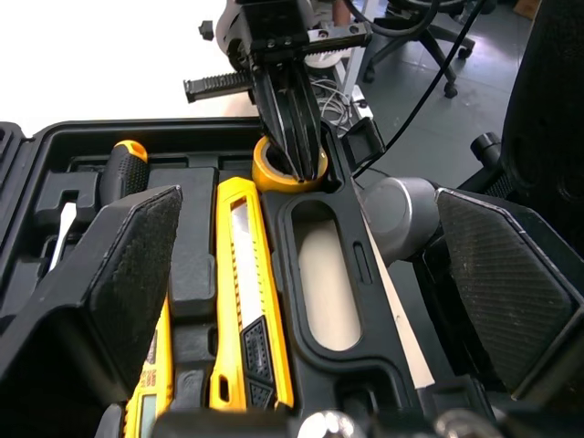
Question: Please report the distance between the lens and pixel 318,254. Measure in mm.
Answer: 210

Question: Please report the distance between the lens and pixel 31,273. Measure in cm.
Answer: 17.7

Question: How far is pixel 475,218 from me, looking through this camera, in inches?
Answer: 3.2

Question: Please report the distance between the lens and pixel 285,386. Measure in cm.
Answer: 16.0

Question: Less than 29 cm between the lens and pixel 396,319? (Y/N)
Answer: Y

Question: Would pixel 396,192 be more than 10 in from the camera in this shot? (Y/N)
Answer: Y

